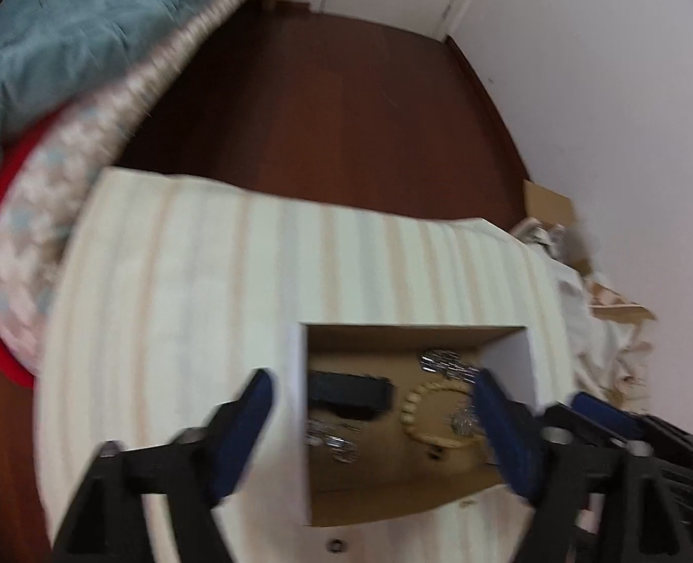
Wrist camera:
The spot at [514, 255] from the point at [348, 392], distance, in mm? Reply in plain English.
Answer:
I'd say 275 mm.
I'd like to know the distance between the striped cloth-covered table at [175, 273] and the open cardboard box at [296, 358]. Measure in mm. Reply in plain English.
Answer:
About 150 mm apart.
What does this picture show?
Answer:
A gripper with two dark blue-tipped fingers is held above an open box of small items on a striped cloth.
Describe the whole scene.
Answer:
An open box holding a beaded bracelet, some shiny metallic pieces and a dark block-like object sits on a surface covered with a striped cloth. Soft bedding is at the upper left, and a white wall with some crumpled material beside it is on the right. Dark gripper fingers reach in from the bottom of the view.
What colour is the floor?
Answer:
The floor is dark reddish brown.
